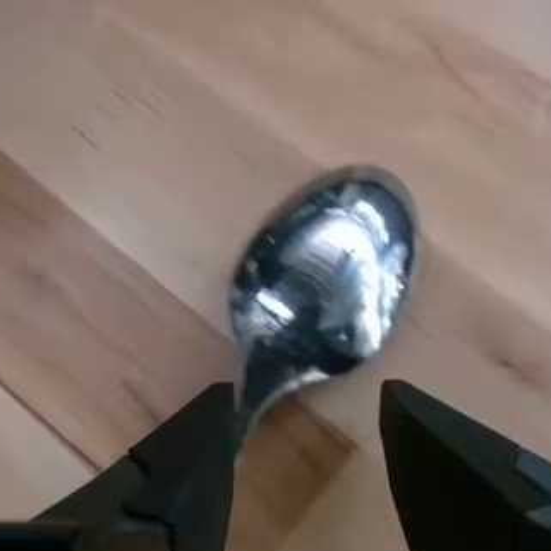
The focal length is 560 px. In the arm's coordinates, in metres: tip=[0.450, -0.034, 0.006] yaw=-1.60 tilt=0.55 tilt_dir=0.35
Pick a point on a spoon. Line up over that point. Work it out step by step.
Spoon: pixel (321, 280)
Spot straight below the gripper: (318, 404)
Gap right in the picture ≈ 0.002 m
Gap up in the picture ≈ 0.026 m
Picture right, in the arm's axes = (cos(yaw), sin(yaw)) = (cos(-1.60), sin(-1.60)) = (-0.029, -1.000)
Picture up, in the arm's axes = (-sin(yaw), cos(yaw)) = (1.000, -0.029)
Move = gap right × picture right + gap up × picture up = 0.002 × (-0.029, -1.000) + 0.026 × (1.000, -0.029) = (0.026, -0.003) m
Goal = tip + move = (0.450, -0.034) + (0.026, -0.003) = (0.476, -0.037) m
Length of the move = √(0.026² + (-0.003)²) = 0.026 m
Already lined up (within 0.02 m)? 0.026 ≥ 0.02, so no
